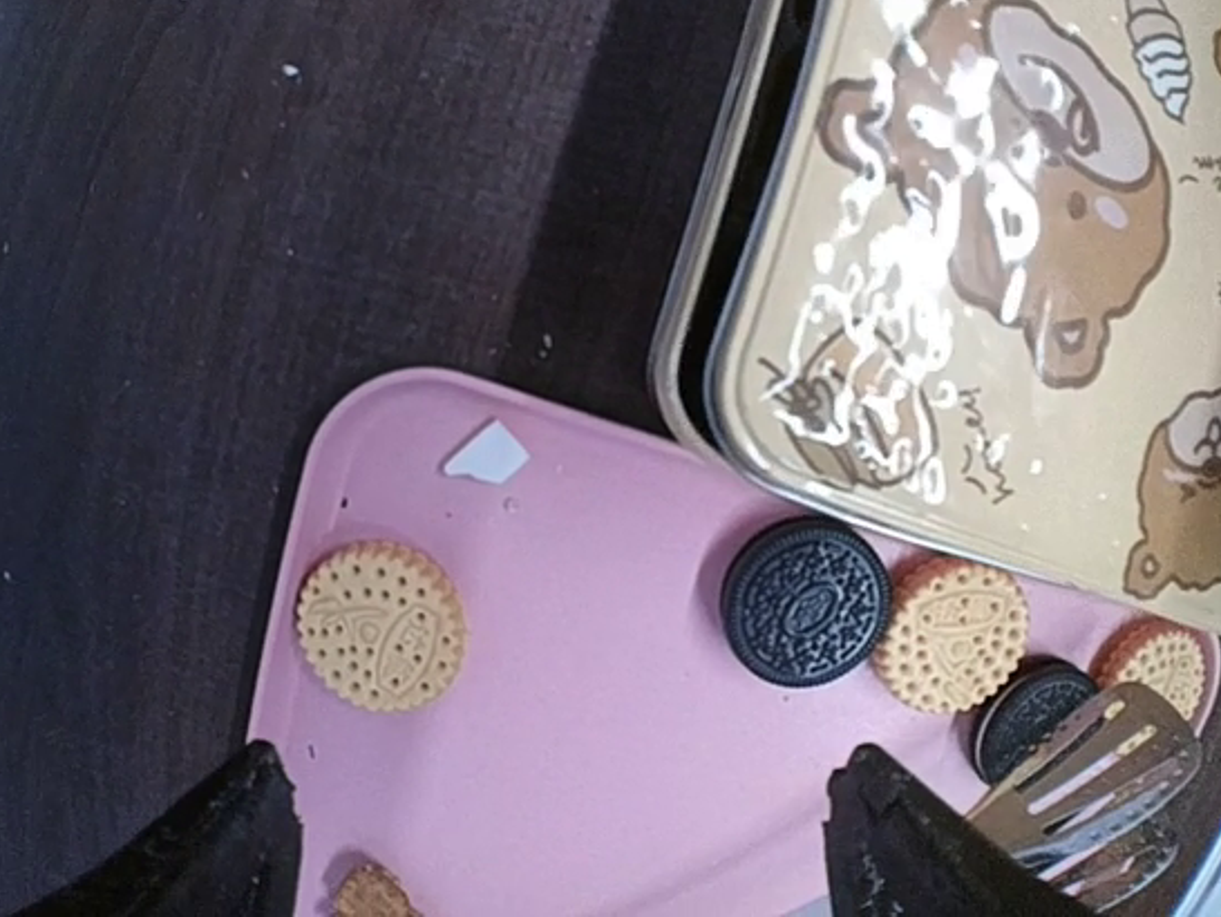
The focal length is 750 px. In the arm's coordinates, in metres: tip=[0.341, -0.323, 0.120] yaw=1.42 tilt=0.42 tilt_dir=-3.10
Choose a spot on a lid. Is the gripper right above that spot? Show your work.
Lid: at (985, 345)
Where the gripper would land: (595, 592)
Error right in the picture ≈ 0.079 m
Error up in the picture ≈ 0.064 m
Picture right, in the arm's axes = (cos(yaw), sin(yaw)) = (cos(1.42), sin(1.42)) = (0.150, 0.989)
Picture up, in the arm's axes = (-sin(yaw), cos(yaw)) = (-0.989, 0.150)
Move = error right · picture right + error up · picture up = 0.079 · (0.150, 0.989) + 0.064 · (-0.989, 0.150) = (-0.051, 0.088) m
Goal = tip + move = (0.341, -0.323) + (-0.051, 0.088) = (0.290, -0.235) m
Distance to move = √((-0.051)² + 0.088²) = 0.102 m
Lined up (within 0.02 m)? 0.102 ≥ 0.02, so no
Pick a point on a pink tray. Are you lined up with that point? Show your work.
Pink tray: at (607, 770)
Where the gripper would land: (595, 592)
Error right in the picture ≈ 0.004 m
Error up in the picture ≈ -0.056 m
Picture right, in the arm's axes = (cos(yaw), sin(yaw)) = (cos(1.42), sin(1.42)) = (0.150, 0.989)
Picture up, in the arm's axes = (-sin(yaw), cos(yaw)) = (-0.989, 0.150)
Move = error right · picture right + error up · picture up = 0.004 · (0.150, 0.989) + (-0.056) · (-0.989, 0.150) = (0.056, -0.004) m
Goal = tip + move = (0.341, -0.323) + (0.056, -0.004) = (0.397, -0.327) m
Distance to move = √(0.056² + (-0.004)²) = 0.056 m
Lined up (within 0.02 m)? 0.056 ≥ 0.02, so no
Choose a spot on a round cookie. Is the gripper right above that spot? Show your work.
Round cookie: at (379, 609)
Where the gripper would land: (595, 592)
Error right in the picture ≈ -0.057 m
Error up in the picture ≈ -0.004 m
Picture right, in the arm's axes = (cos(yaw), sin(yaw)) = (cos(1.42), sin(1.42)) = (0.150, 0.989)
Picture up, in the arm's axes = (-sin(yaw), cos(yaw)) = (-0.989, 0.150)
Move = error right · picture right + error up · picture up = -0.057 · (0.150, 0.989) + (-0.004) · (-0.989, 0.150) = (-0.005, -0.057) m
Goal = tip + move = (0.341, -0.323) + (-0.005, -0.057) = (0.336, -0.380) m
Distance to move = √((-0.005)² + (-0.057)²) = 0.057 m
Lined up (within 0.02 m)? 0.057 ≥ 0.02, so no
